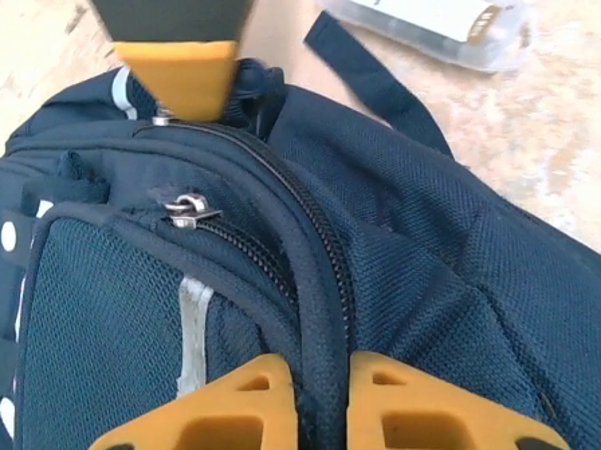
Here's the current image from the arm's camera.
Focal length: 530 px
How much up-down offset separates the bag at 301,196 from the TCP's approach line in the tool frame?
1.8cm up
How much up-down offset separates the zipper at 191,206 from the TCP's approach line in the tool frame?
1.0cm up
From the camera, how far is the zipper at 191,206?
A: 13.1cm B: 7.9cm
A
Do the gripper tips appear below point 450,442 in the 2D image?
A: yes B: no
B
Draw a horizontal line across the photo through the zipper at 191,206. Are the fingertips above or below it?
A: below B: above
A
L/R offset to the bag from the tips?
0.4cm to the left
